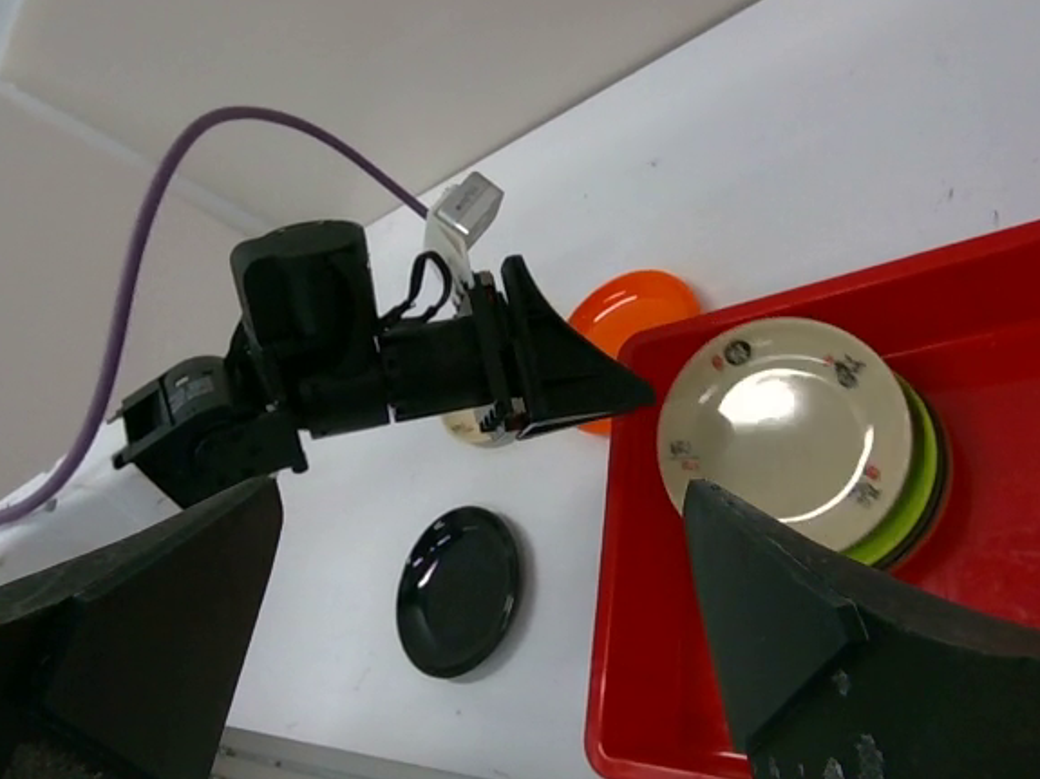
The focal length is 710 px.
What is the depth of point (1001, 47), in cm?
48.5
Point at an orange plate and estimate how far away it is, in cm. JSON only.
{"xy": [632, 302], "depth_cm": 62.4}
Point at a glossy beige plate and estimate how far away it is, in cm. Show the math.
Location: (785, 414)
Opposite edges: (670, 391), (910, 459)
Size in pixels = sqrt((910 - 670)^2 + (459 - 391)^2) = 249 px
True size ≈ 14.8 cm
Depth = focal length * true size / size in pixels = 710 * 14.8 / 249 = 42.2 cm
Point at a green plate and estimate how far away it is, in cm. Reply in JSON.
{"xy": [910, 508], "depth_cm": 37.7}
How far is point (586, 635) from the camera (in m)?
0.533
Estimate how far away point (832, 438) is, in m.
0.424
